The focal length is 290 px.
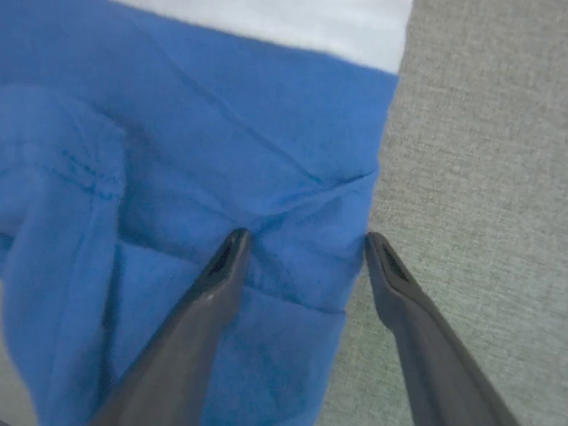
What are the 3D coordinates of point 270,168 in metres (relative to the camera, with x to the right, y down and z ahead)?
(-0.005, -0.016, 0.106)

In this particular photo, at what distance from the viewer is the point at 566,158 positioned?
0.09 metres

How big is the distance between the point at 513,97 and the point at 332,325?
0.10 meters

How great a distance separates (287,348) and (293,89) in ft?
0.30

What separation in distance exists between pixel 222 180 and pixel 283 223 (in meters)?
0.03

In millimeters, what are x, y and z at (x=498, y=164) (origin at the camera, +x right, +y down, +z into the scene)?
(74, -17, 97)

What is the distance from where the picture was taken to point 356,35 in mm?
104

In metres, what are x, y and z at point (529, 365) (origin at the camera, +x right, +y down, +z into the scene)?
(0.084, 0.053, 0.095)

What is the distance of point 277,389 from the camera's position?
0.10m

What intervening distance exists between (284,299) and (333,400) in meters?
0.04

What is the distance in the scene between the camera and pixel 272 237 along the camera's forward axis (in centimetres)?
10.5

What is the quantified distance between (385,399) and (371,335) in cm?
2.4

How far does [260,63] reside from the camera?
0.353 feet

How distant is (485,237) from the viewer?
3.82 inches

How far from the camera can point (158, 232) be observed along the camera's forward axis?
10.6cm

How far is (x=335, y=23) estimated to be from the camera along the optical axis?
105 millimetres

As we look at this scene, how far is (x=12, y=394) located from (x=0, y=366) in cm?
1.4

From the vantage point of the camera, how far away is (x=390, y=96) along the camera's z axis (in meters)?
0.10
